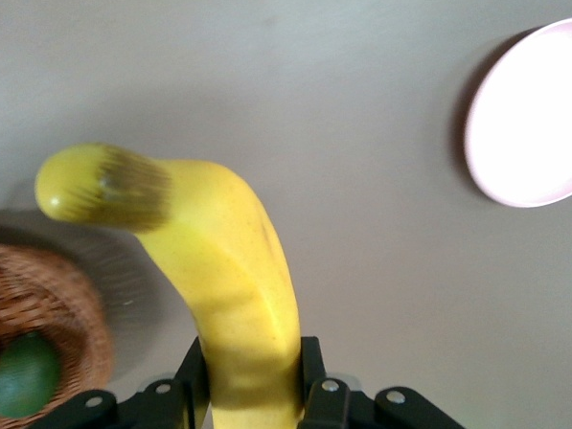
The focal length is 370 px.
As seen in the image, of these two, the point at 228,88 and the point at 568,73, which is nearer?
the point at 228,88

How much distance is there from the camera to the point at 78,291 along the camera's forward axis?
0.363 metres

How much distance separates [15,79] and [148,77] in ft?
0.389

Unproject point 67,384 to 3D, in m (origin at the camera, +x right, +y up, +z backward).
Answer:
(-0.250, -0.195, -0.415)

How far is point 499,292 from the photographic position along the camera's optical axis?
50.8 centimetres

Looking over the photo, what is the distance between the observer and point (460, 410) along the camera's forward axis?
23.17 inches

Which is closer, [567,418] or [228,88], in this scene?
[228,88]

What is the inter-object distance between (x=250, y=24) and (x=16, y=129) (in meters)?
0.245

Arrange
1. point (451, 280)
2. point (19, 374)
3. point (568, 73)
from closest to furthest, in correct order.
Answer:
1. point (19, 374)
2. point (568, 73)
3. point (451, 280)

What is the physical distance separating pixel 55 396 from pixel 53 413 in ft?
1.293

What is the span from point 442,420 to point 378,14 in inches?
14.31

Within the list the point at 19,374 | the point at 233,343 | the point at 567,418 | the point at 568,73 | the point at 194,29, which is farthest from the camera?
the point at 567,418

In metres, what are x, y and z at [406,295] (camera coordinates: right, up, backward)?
(0.159, -0.107, -0.488)

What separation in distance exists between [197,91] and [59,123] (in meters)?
0.136

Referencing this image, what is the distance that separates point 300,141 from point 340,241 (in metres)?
0.131

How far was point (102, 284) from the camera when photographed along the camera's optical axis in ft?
1.379

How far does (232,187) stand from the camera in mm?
107

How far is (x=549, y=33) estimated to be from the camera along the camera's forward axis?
14.70 inches

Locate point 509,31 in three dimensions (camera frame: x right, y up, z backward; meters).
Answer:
(0.228, 0.187, -0.381)

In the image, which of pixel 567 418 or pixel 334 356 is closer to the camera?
pixel 334 356

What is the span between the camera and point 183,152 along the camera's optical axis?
38.0cm

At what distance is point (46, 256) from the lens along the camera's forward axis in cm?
38.6

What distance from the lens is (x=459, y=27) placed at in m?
0.373
